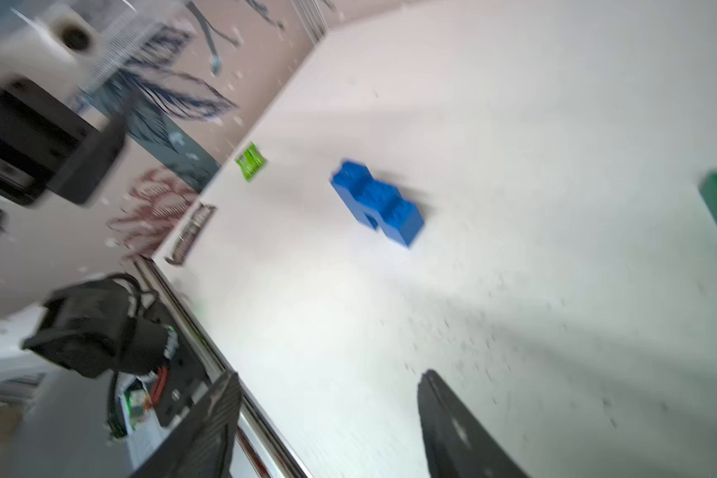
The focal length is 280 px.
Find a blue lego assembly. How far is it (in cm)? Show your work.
Pixel: (376, 205)
Edges: (334, 175), (417, 232)
Apparent size = √((417 - 334)² + (232 - 175)²) = 101 px
Actual size ≈ 10.3 cm
Depth = focal length × actual size / apparent size = 280 × 10.3 / 101 = 28.6 cm
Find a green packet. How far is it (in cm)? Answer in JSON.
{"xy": [251, 159], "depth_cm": 57.3}
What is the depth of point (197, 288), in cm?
46.1
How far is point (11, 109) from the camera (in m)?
0.181
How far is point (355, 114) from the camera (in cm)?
49.0
